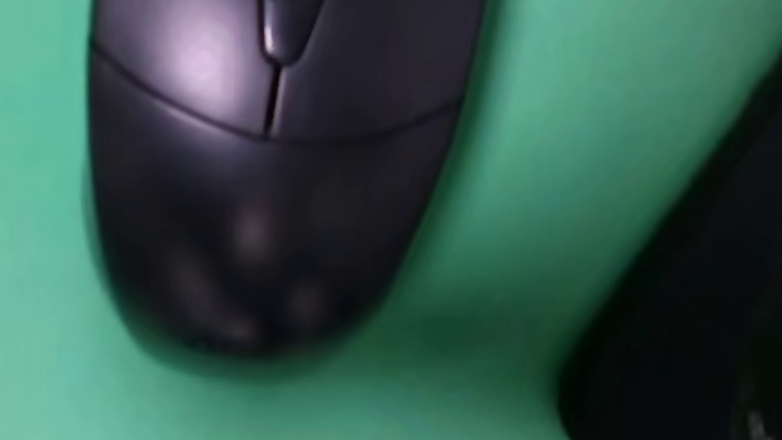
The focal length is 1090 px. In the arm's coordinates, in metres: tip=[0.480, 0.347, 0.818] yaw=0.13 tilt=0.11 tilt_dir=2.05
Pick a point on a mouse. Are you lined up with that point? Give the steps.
Mouse: at (288, 28)
Going straight down, the gripper lands at: (275, 252)
Error right in the picture ~ 0.001 m
Error up in the picture ~ 0.034 m
Picture right, in the arm's axes = (cos(yaw), sin(yaw)) = (cos(0.13), sin(0.13)) = (0.992, 0.130)
Picture up, in the arm's axes = (-sin(yaw), cos(yaw)) = (-0.130, 0.992)
Move = error right * picture right + error up * picture up = 0.001 * (0.992, 0.130) + 0.034 * (-0.130, 0.992) = (-0.003, 0.034) m
New position = tip + move = (0.480, 0.347) + (-0.003, 0.034) = (0.477, 0.381) m
Distance to move = sqrt((-0.003)**2 + 0.034**2) = 0.034 m
Lined up (within 0.02 m)? 0.034 >= 0.02, so no
